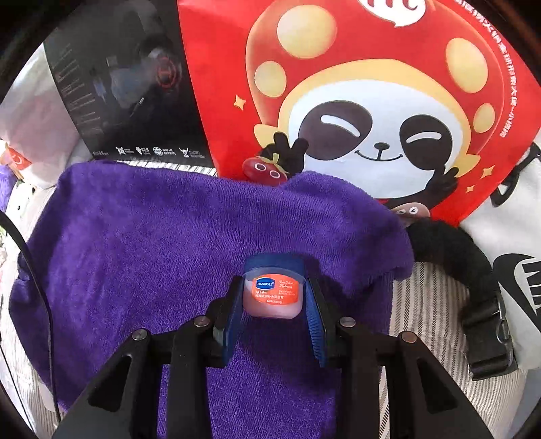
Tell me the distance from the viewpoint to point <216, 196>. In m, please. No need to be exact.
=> 0.13 m from the camera.
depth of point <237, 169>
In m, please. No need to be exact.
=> Its depth is about 0.15 m.
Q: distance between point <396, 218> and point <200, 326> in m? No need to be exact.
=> My estimate is 0.11 m.
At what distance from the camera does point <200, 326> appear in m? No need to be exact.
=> Somewhere near 0.07 m.
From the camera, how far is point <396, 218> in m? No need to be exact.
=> Roughly 0.10 m from the viewpoint.
